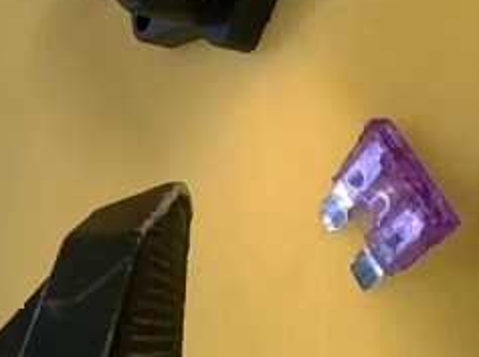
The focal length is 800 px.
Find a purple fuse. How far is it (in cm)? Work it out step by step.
Location: (385, 192)
Endpoints: (346, 160), (415, 260)
Apparent size = sqrt((415 - 346)**2 + (260 - 160)**2) = 121 px
True size ~ 1.7 cm
Depth = focal length * true size / apparent size = 800 * 1.7 / 121 = 11.2 cm
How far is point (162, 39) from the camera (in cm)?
14.9
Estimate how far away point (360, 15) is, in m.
0.117
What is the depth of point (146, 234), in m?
0.088
